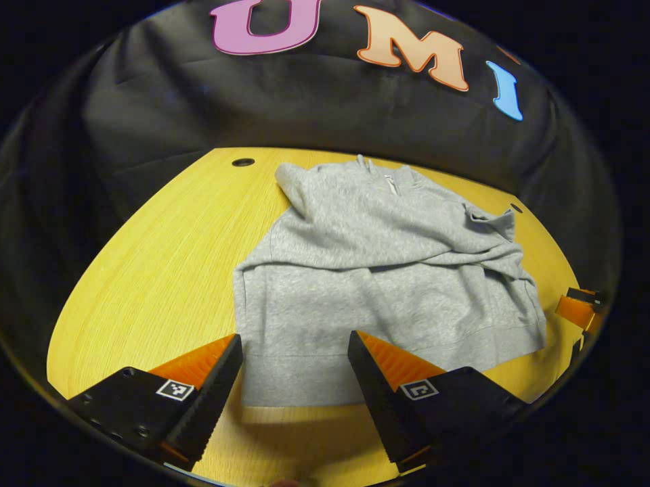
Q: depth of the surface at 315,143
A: Its depth is about 514 mm.
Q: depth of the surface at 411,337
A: Its depth is about 165 mm.
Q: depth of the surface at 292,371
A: Its depth is about 134 mm.
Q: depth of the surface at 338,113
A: Its depth is about 447 mm.
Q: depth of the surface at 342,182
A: Its depth is about 248 mm.
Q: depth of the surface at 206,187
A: Its depth is about 342 mm.
